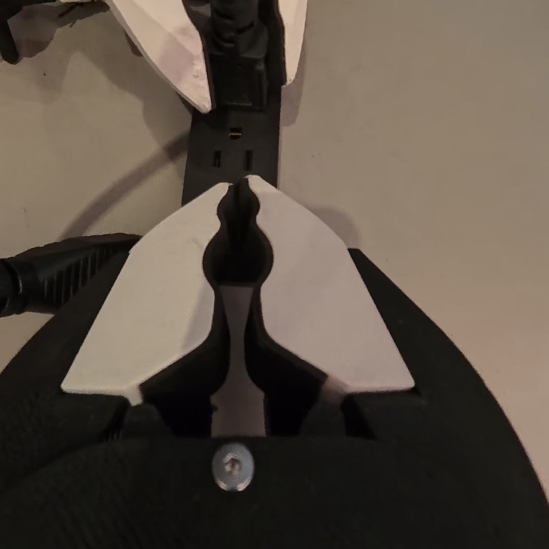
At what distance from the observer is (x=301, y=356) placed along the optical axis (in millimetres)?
74

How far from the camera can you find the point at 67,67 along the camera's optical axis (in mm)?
166

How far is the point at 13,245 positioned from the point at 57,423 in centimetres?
13.1

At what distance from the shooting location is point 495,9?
18.5 cm

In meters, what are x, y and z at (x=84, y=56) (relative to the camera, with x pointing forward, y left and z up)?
(0.167, 0.104, 0.119)

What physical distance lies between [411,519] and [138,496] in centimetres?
3.5

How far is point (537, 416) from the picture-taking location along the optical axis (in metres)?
0.160

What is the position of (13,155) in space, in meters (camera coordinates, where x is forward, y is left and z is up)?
(0.158, 0.132, 0.060)

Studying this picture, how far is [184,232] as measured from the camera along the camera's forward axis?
0.102m

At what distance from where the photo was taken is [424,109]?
0.574ft

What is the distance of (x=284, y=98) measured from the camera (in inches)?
6.73

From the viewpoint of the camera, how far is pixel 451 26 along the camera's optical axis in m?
0.182

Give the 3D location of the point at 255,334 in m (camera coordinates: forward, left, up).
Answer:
(0.079, 0.005, -0.012)

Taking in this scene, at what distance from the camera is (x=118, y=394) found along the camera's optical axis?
0.066m
